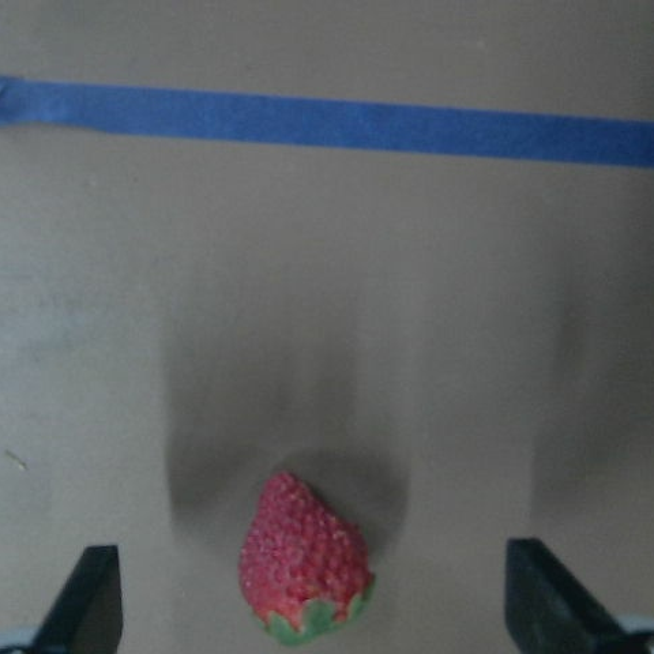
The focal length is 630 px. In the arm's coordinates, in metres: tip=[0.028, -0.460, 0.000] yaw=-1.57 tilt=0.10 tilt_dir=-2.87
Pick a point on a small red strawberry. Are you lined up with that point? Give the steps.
Small red strawberry: pixel (305, 575)
Spot straight below the gripper: (308, 556)
Offset right in the image ≈ -0.003 m
Offset up in the image ≈ 0.008 m (measured parallel to the ground, though from here the point appears below the landing spot)
Image right, in the arm's axes = (cos(yaw), sin(yaw)) = (cos(-1.57), sin(-1.57)) = (0.001, -1.000)
Image up, in the arm's axes = (-sin(yaw), cos(yaw)) = (1.000, 0.001)
Move = offset right × image right + offset up × image up = -0.003 × (0.001, -1.000) + 0.008 × (1.000, 0.001) = (0.008, 0.003) m
Target = tip + move = (0.028, -0.460) + (0.008, 0.003) = (0.036, -0.457) m
Distance to move = √(0.008² + 0.003²) = 0.009 m
Lined up (within 0.02 m)? 0.009 < 0.02, so yes
